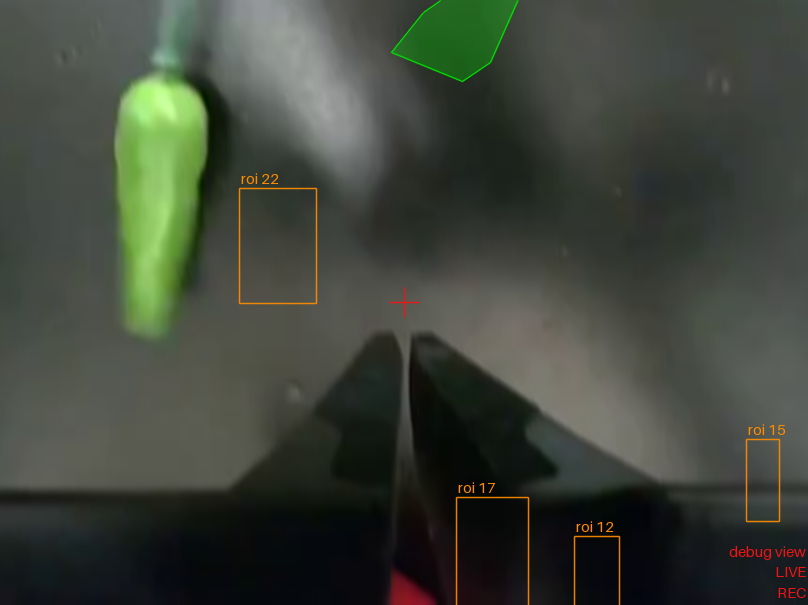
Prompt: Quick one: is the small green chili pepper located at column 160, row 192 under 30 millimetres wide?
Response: Yes.

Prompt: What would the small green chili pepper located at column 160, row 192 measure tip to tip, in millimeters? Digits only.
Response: 69

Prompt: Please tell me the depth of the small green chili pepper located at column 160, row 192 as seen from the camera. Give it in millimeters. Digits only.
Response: 118

